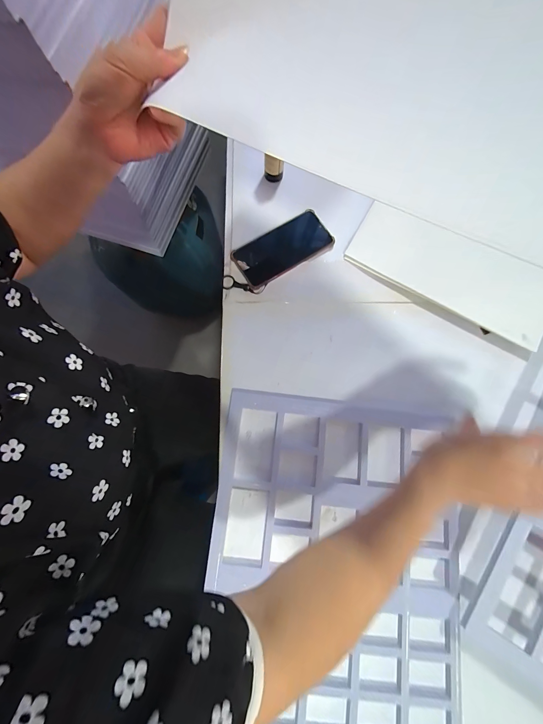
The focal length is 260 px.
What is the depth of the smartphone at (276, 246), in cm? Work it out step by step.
Opposite edges: (241, 274), (324, 225)
True size parallel to the image plane ≈ 16.1 cm
Size in the image = √((324 - 241)² + (274 - 225)²) = 96 px
Distance from the camera = focal length · true size / size in the image = 260 · 16.1 / 96 = 43.6 cm
